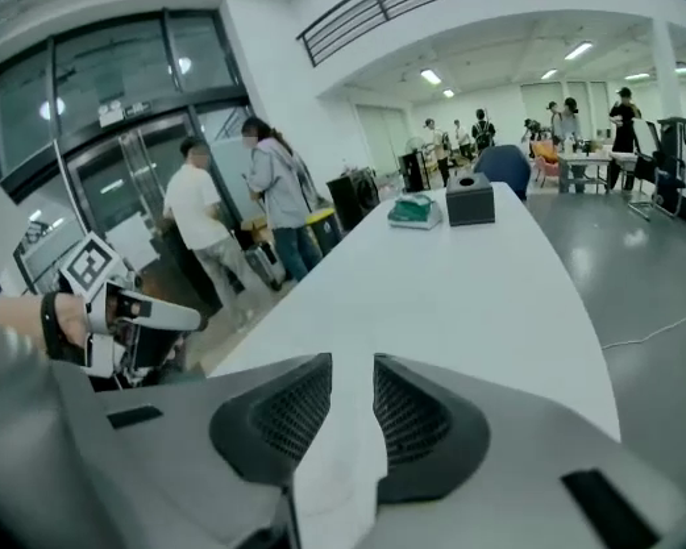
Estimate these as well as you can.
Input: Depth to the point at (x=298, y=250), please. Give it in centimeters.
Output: about 169.2 cm
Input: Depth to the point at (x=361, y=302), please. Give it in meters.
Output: about 0.386 m
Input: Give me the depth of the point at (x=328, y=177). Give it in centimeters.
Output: about 296.6 cm
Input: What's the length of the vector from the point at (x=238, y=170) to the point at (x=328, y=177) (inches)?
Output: about 53.8 in
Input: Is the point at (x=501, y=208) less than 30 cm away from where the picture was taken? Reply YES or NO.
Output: NO
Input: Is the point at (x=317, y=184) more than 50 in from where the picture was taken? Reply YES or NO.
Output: YES
